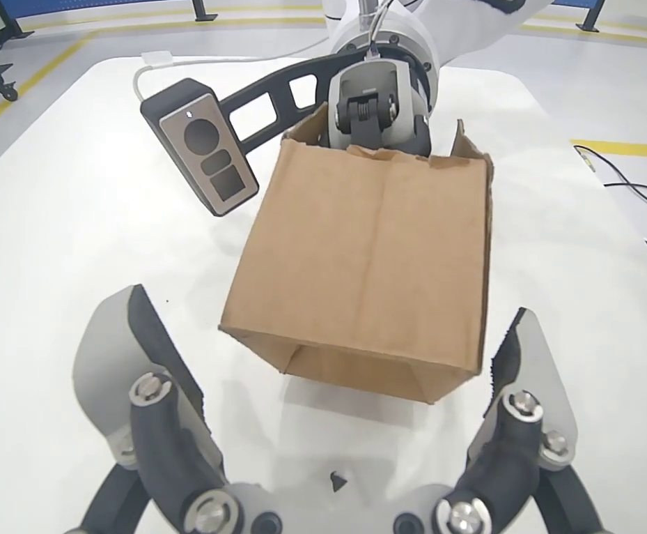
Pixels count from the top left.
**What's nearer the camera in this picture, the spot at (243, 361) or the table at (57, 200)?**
It's the spot at (243, 361).

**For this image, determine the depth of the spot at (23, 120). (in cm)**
I'd estimate 169.2 cm.

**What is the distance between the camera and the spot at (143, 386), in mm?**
Maybe 78 mm.

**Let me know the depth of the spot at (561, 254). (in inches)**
9.9 in from the camera.

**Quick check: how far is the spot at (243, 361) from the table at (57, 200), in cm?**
Straight line: 23.1 cm.

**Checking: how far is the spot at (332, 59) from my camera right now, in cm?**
It's roughly 20.1 cm from the lens.

